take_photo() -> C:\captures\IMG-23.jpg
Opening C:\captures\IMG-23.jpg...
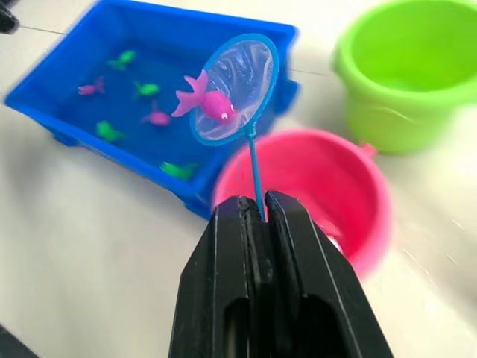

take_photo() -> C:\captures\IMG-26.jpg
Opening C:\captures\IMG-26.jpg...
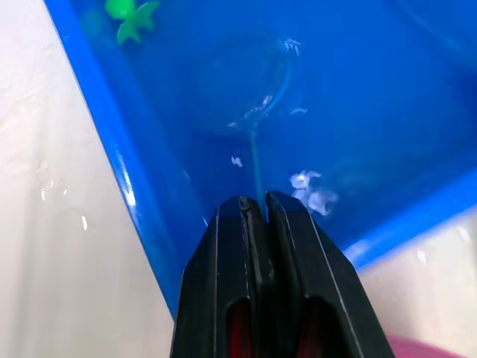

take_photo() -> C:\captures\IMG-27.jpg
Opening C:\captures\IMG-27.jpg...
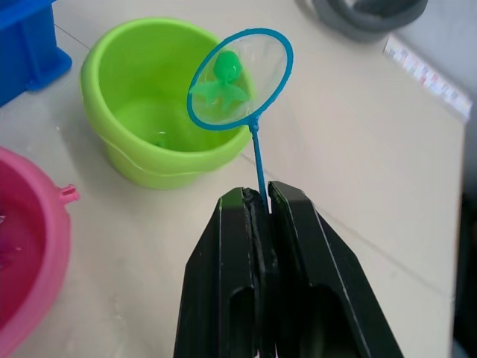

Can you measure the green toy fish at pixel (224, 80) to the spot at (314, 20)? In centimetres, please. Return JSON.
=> {"result_cm": 36.4}
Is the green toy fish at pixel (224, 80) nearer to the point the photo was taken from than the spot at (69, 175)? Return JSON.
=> {"result": true}
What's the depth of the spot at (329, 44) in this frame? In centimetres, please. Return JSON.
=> {"result_cm": 45.1}
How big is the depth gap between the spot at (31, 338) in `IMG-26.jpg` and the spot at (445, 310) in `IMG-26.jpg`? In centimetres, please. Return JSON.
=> {"result_cm": 3.1}
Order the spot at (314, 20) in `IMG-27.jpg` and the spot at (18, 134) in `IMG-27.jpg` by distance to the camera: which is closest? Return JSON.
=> {"result": "spot at (18, 134) in `IMG-27.jpg`"}
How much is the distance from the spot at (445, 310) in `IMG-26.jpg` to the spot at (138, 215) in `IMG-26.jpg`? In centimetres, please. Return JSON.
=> {"result_cm": 16.0}
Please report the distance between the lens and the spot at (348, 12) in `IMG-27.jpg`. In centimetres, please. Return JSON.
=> {"result_cm": 44.7}
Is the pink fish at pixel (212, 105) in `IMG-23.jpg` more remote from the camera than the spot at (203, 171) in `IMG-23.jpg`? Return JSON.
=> {"result": false}
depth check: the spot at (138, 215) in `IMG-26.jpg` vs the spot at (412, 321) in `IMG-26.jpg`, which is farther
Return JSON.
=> {"result": "spot at (412, 321) in `IMG-26.jpg`"}
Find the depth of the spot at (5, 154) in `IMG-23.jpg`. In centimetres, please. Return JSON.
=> {"result_cm": 42.0}
